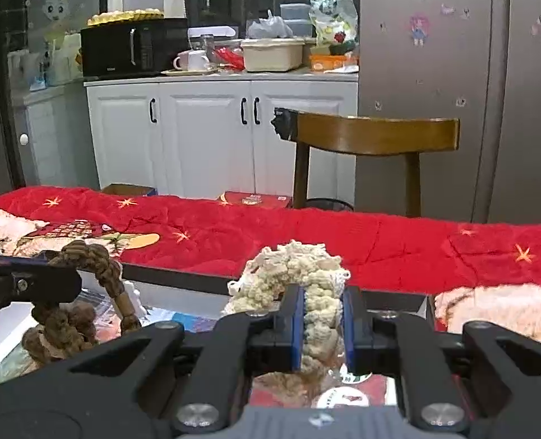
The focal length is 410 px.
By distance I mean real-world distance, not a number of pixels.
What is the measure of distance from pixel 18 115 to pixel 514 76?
203.8 centimetres

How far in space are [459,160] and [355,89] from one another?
0.537 metres

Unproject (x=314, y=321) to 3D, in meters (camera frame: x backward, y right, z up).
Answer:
(-0.139, 0.015, -0.035)

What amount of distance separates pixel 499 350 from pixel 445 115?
4.047 ft

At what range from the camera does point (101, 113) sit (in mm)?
1925

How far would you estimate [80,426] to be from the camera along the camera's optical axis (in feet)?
0.174

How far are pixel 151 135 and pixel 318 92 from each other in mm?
816

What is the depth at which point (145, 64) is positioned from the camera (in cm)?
175.9

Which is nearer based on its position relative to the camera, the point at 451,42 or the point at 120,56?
the point at 451,42

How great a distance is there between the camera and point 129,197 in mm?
549

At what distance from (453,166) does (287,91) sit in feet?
2.414

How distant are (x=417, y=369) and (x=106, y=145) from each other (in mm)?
2151

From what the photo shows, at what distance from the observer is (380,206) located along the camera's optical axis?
134.0cm

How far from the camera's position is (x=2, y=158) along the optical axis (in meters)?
1.621

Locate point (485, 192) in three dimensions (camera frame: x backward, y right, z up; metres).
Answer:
(-1.213, 0.685, 0.082)

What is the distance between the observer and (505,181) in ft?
3.847

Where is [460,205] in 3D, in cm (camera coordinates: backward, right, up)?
(-125.9, 61.5, 4.0)

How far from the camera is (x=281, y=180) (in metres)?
1.790

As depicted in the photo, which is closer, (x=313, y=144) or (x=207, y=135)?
(x=313, y=144)

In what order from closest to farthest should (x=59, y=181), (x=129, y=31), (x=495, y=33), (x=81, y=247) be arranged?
(x=81, y=247)
(x=495, y=33)
(x=129, y=31)
(x=59, y=181)

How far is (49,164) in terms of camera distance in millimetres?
1912

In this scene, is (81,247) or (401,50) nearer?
(81,247)

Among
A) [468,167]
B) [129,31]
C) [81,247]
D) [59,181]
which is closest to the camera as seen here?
[81,247]
